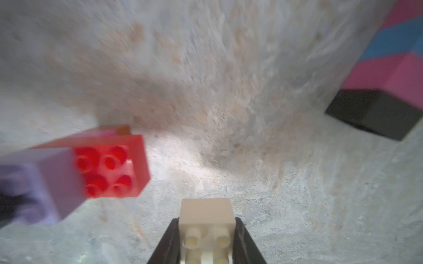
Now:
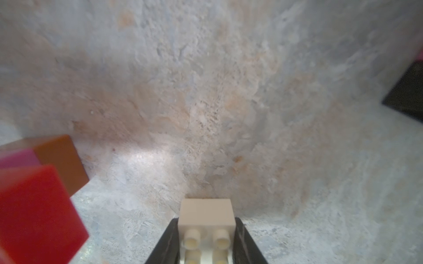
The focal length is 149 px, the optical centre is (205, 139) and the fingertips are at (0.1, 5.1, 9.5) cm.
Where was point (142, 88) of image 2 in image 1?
[180, 98]
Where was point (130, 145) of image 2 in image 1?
[168, 133]
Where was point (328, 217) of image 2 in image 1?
[298, 190]
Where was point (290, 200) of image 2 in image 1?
[271, 176]
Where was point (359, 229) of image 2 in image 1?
[320, 200]
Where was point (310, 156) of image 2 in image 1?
[283, 145]
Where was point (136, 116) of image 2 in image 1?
[173, 114]
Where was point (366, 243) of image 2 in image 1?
[327, 212]
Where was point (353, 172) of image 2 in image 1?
[312, 157]
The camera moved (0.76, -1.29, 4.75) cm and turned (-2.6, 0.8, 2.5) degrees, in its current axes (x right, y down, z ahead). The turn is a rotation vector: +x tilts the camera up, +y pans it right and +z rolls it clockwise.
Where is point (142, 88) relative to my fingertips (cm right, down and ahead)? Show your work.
In image 1: (180, 98)
Lens distortion: small
Corrected for the turn = (180, 98) rotated by (2.6, -0.8, -2.5) degrees = (176, 92)
Parallax in x = 176 − 142 = 34 px
Pixels from centre = 176 − 205 = -29 px
Depth = (focal length × move right − pixels from centre × move ahead) ÷ parallax = (149 × 0.76 − (-29) × 4.75) ÷ 34 = (113.24 − (-137.75)) ÷ 34 = 250.99 ÷ 34 = 7.4 cm
Right of the camera = (x − centre x) × depth ÷ focal length = (142 − 205) × 7.4 ÷ 149 = -3.1 cm
Down from the camera = (y − centre y) × depth ÷ focal length = (88 − 139) × 7.4 ÷ 149 = -2.5 cm
From the fingertips = (right, down, depth) − fingertips = (-3.1, -2.5, 7.4) − (0.1, 5.1, 9.5) = (-3.2, -7.6, -2.1) cm
Would the fingertips close on that exact spot? no
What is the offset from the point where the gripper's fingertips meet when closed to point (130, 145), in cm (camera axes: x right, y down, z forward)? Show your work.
In image 1: (168, 133)
Lens distortion: small
Corrected for the turn = (168, 133) rotated by (2.6, -0.8, -2.5) degrees = (165, 128)
Parallax in x = 165 − 130 = 35 px
Pixels from centre = 165 − 205 = -40 px
Depth = (focal length × move right − pixels from centre × move ahead) ÷ parallax = (149 × 0.76 − (-40) × 4.75) ÷ 35 = (113.24 − (-190)) ÷ 35 = 303.24 ÷ 35 = 8.7 cm
Right of the camera = (x − centre x) × depth ÷ focal length = (130 − 205) × 8.7 ÷ 149 = -4.4 cm
Down from the camera = (y − centre y) × depth ÷ focal length = (145 − 139) × 8.7 ÷ 149 = 0.4 cm
From the fingertips = (right, down, depth) − fingertips = (-4.4, 0.4, 8.7) − (0.1, 5.1, 9.5) = (-4.5, -4.7, -0.8) cm
Would the fingertips close on that exact spot? no
